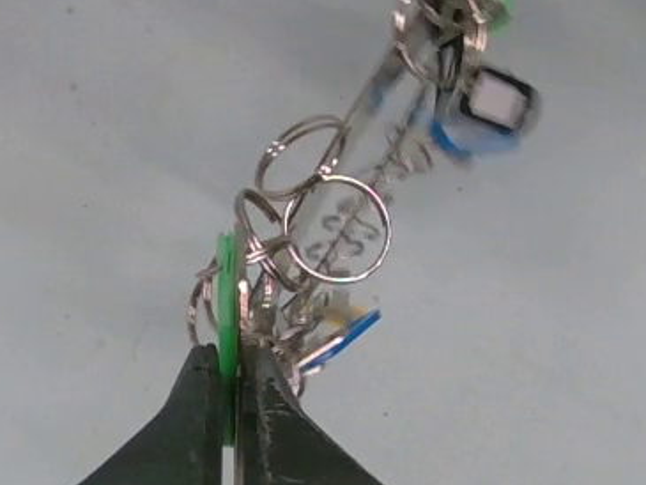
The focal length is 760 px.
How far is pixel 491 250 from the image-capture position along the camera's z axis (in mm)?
406

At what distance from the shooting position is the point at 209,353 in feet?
0.444

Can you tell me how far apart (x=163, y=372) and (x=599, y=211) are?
0.829ft

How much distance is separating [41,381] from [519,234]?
0.294 meters

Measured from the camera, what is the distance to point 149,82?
0.444m

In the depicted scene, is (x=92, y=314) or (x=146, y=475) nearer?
(x=146, y=475)

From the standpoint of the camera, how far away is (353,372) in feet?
1.374

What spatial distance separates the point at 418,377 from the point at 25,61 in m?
0.303

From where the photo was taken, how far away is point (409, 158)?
0.414 meters

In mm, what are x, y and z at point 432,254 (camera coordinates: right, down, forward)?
(57, 6, 412)

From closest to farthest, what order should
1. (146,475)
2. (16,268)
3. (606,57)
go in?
(146,475)
(606,57)
(16,268)

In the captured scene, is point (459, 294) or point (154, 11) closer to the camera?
point (459, 294)

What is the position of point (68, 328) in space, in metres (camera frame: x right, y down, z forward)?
(-0.157, 0.053, 0.453)

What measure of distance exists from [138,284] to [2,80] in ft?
0.516

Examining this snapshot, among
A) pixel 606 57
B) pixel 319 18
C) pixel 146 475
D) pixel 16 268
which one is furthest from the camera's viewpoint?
pixel 16 268

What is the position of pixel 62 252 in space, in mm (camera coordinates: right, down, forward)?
(-160, 6, 454)

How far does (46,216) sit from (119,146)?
6.5cm

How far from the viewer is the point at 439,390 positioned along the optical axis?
16.16 inches

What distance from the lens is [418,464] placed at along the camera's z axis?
1.352 feet

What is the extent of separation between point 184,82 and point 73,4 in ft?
0.293

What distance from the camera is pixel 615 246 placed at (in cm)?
39.5

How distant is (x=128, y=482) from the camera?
79 mm

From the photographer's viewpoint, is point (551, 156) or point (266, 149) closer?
point (551, 156)
